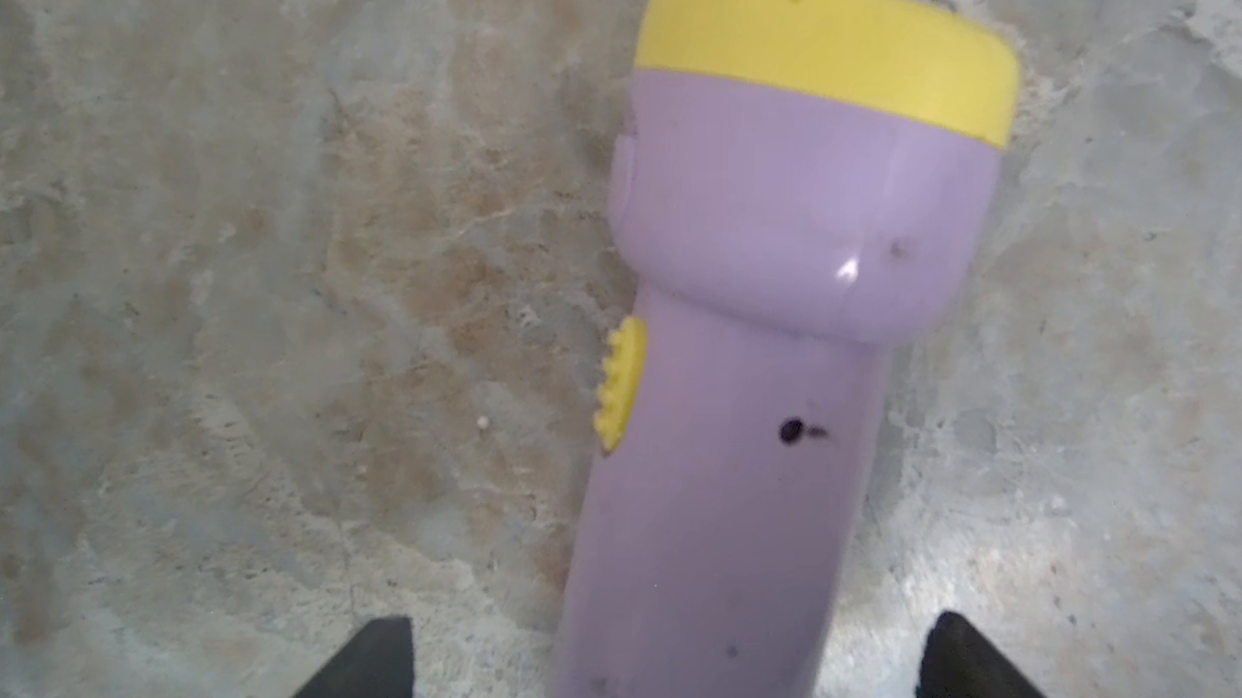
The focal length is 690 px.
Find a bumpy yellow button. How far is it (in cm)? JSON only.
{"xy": [624, 361], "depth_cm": 8.6}
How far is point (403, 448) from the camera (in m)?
0.117
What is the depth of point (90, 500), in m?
0.122
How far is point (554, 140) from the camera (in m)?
0.111
